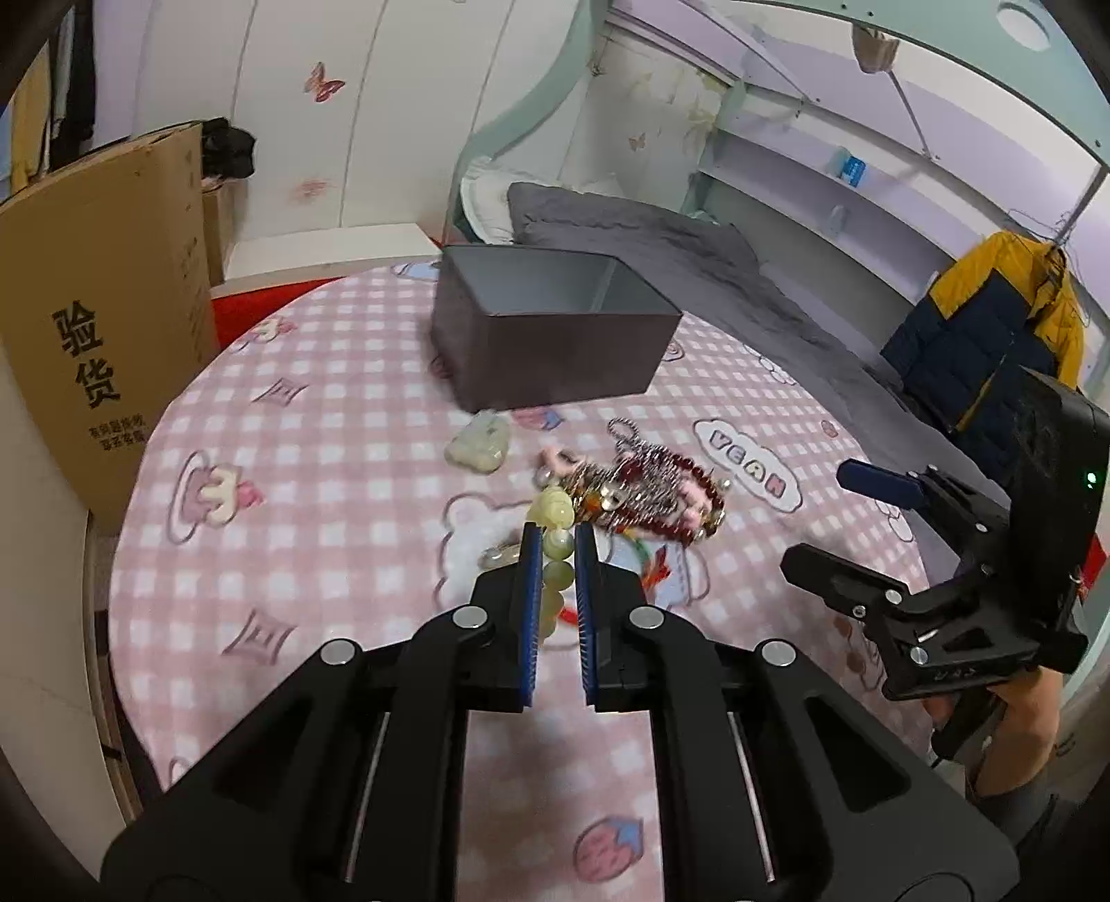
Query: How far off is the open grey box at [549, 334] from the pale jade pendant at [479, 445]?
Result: 6.9cm
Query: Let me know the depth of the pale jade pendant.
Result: 22.0cm
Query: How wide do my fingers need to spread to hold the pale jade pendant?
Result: 2.9cm
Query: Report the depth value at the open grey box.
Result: 22.5cm
